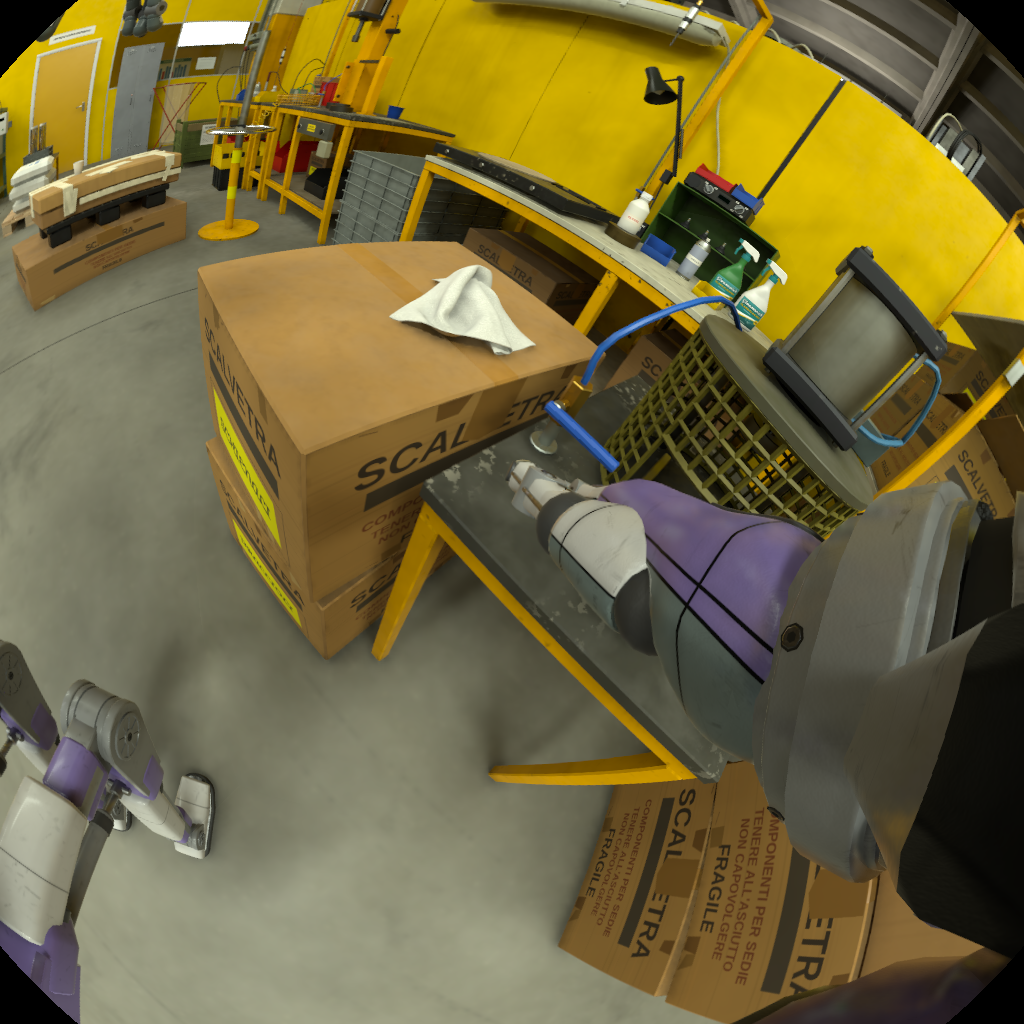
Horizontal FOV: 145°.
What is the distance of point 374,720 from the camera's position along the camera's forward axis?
0.748m

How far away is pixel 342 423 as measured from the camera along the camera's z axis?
319 mm

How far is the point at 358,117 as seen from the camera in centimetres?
123.3

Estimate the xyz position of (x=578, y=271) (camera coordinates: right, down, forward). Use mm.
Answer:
(291, -1054, 1543)

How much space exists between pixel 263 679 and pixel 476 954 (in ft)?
2.532

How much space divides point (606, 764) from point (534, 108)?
8.916 feet

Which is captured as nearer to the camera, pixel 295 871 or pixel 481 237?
pixel 295 871

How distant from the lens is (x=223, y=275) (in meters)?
0.370

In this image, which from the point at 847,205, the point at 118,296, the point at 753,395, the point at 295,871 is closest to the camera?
the point at 753,395

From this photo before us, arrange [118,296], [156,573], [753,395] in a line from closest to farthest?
[753,395] < [156,573] < [118,296]

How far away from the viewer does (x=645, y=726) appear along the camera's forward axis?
13.00 inches

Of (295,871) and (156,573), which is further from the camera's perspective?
(156,573)

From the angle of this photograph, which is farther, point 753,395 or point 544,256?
point 544,256

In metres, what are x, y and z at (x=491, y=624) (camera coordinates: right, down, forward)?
(-0.052, 0.283, 0.992)

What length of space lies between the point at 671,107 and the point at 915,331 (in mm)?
1955

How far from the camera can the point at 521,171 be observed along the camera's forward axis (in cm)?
107.8

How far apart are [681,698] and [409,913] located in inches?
36.70

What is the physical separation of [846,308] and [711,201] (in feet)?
4.553

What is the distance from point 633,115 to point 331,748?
261.8 cm

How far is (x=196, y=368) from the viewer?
1.029 m

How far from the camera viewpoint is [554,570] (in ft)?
1.222

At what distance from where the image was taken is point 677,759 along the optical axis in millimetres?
324

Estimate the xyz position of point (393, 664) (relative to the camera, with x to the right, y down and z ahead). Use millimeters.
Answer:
(-266, 342, 837)
